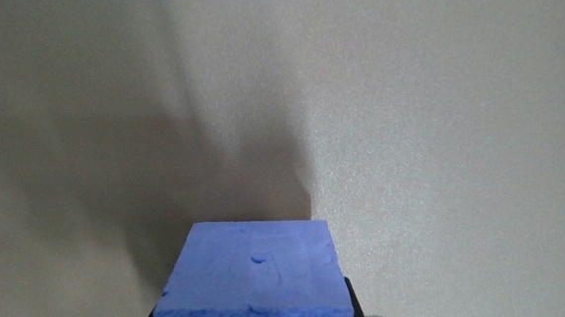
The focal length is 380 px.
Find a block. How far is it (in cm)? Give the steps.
Position in the image: (254, 311)
Opposite edges: (158, 304), (351, 304)
Apparent span = 351 - 158 = 193 px
True span ~ 5.6 cm
Distance = focal length * true span / apparent span = 380 * 5.6 / 193 = 11.0 cm
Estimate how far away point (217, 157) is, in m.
0.172
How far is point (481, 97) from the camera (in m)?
0.177
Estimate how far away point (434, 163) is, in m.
0.183
